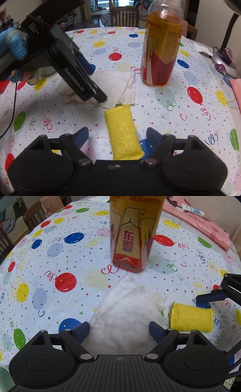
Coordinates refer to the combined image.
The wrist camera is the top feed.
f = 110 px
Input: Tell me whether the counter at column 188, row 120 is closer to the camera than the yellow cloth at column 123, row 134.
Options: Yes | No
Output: No
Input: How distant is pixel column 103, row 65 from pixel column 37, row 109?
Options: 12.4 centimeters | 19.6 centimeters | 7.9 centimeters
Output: 19.6 centimeters
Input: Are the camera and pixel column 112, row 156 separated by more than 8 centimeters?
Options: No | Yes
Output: Yes
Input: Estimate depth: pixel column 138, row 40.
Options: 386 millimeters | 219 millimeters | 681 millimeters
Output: 386 millimeters
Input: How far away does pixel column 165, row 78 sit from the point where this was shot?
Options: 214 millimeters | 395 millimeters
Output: 214 millimeters
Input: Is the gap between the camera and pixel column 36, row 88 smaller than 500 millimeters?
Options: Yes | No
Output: Yes
